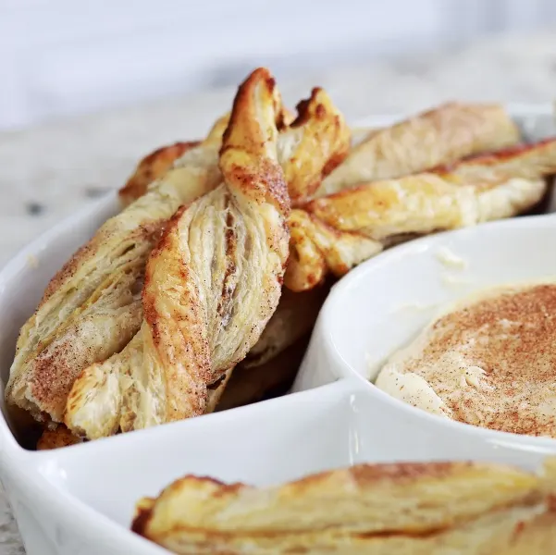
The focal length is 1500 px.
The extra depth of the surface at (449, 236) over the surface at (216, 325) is 7 centimeters.
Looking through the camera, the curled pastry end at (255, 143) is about 44 centimeters away.
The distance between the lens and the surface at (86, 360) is 40 centimeters.
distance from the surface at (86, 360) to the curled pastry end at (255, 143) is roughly 9 centimeters
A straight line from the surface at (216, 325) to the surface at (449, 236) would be 10 centimeters long.
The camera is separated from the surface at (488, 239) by 48 centimeters.
